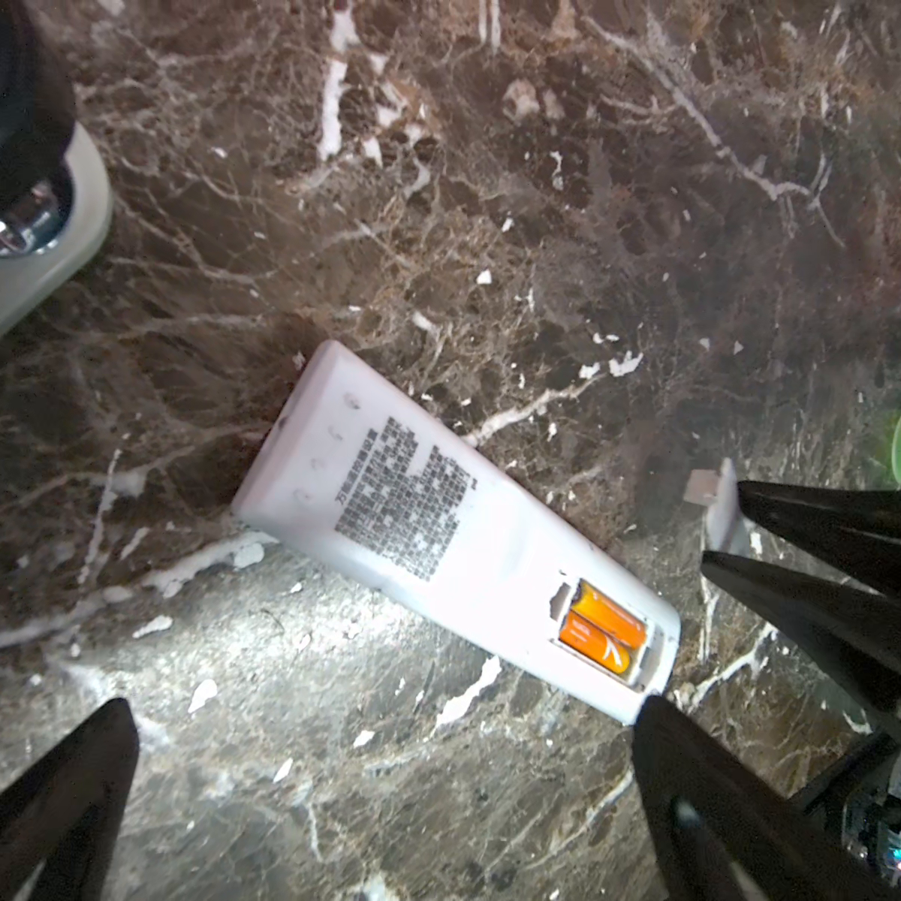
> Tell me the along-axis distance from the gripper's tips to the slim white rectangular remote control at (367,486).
about 5.2 centimeters
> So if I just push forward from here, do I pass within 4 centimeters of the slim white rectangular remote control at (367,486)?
yes
